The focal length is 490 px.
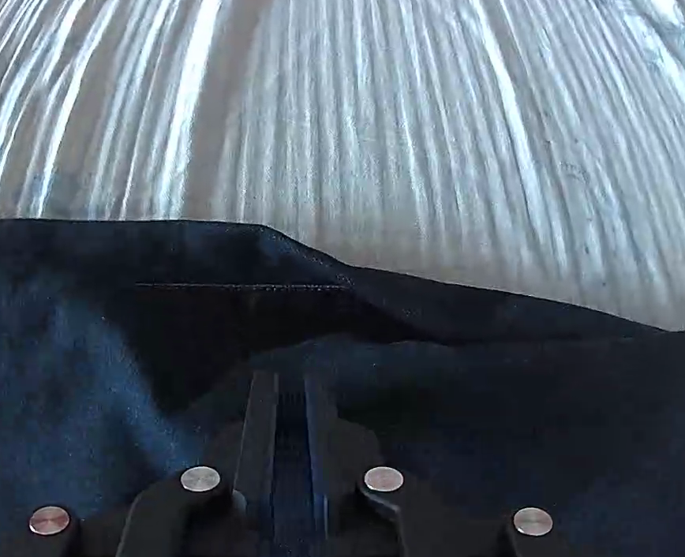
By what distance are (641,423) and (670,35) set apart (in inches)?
10.35

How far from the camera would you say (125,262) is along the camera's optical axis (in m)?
0.164

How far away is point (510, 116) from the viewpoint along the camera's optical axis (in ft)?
0.691

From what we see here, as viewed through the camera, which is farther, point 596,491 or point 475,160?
point 475,160

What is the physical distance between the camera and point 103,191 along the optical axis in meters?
0.189

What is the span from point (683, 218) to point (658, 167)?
29 mm

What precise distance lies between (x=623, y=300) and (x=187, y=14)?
10.20 inches

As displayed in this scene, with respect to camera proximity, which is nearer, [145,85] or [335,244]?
[335,244]

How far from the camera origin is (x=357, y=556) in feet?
0.226

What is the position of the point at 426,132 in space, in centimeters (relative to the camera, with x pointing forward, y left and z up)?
(20.5, -3.8, 6.4)

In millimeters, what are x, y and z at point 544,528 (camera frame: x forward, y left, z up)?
(69, -35, -42)

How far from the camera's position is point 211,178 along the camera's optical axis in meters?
0.193

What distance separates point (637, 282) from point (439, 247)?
93 mm

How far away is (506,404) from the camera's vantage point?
0.480 feet

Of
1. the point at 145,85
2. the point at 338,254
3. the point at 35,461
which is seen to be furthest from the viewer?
the point at 145,85

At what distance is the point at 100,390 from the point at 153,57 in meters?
0.168

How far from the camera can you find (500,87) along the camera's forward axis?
217mm

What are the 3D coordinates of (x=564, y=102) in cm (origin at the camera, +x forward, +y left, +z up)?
(21.6, -11.4, 8.7)

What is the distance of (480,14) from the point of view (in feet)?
0.771

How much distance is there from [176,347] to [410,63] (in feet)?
0.556

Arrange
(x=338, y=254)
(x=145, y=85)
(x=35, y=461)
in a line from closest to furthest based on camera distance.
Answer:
(x=35, y=461), (x=338, y=254), (x=145, y=85)

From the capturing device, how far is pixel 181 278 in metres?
0.162
